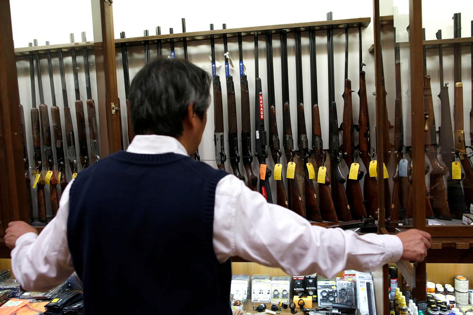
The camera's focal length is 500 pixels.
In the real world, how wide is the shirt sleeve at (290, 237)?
around 0.5 feet
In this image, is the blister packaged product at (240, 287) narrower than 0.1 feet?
no
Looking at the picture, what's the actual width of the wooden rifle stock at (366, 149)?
around 0.2 feet
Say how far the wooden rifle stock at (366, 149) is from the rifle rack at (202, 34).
around 3.7 feet
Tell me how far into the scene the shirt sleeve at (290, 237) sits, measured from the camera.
around 4.3 feet
